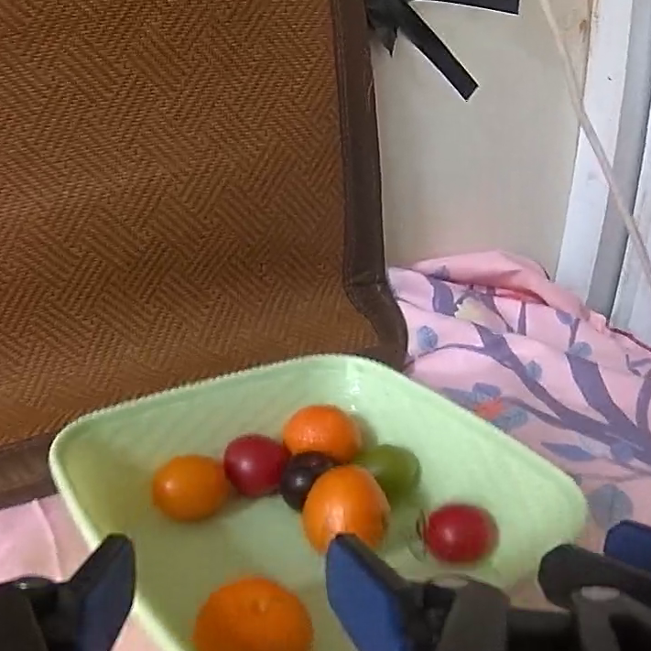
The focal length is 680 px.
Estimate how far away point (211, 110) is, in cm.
37.5
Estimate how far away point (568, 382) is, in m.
0.423
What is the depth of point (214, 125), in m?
0.380
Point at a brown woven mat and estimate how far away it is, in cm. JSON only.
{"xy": [60, 175], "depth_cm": 35.4}
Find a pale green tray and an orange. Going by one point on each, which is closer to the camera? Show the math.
Pale green tray: pixel (546, 486), depth ≈ 25.5 cm
Orange: pixel (253, 628), depth ≈ 21.5 cm
Comparison: 21.5 < 25.5
Closer to the camera: orange
